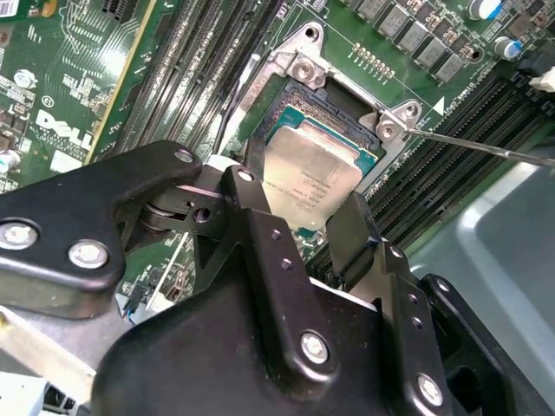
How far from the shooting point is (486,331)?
0.337 feet

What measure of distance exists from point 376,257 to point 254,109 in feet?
0.27

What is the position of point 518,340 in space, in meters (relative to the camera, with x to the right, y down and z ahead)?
(0.094, 0.052, 0.132)

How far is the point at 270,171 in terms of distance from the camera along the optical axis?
0.15 meters

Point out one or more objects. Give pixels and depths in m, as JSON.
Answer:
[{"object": "socket", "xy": [303, 65], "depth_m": 0.138}, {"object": "cpu", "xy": [316, 165], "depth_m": 0.145}]

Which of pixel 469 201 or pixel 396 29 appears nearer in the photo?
pixel 396 29

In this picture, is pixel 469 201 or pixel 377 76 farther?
pixel 469 201

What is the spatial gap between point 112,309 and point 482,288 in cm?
15.6

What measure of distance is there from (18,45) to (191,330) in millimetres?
150

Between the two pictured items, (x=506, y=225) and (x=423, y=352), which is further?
(x=506, y=225)

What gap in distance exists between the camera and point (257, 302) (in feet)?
0.23

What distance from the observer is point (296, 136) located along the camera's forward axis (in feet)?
0.46

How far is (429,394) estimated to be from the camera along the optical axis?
0.215 feet

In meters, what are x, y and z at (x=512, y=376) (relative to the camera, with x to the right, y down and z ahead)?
(0.061, 0.044, 0.087)

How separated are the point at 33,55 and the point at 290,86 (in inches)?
4.27

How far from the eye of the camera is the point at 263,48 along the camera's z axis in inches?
5.51

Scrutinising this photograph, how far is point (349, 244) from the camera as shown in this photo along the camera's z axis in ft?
0.45

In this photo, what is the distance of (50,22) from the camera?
0.14 m
